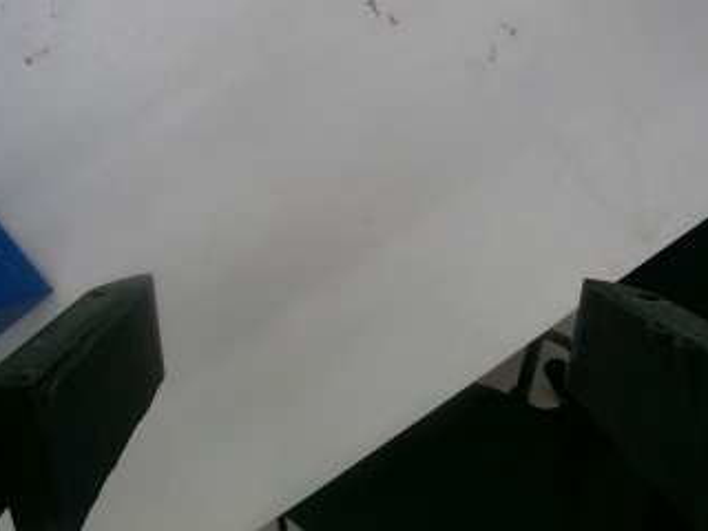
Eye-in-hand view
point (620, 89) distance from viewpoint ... 223 millimetres.
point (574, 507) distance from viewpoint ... 326 millimetres.
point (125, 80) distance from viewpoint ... 192 millimetres.
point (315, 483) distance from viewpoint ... 219 millimetres.
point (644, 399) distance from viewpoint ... 79 millimetres.
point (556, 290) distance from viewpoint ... 227 millimetres.
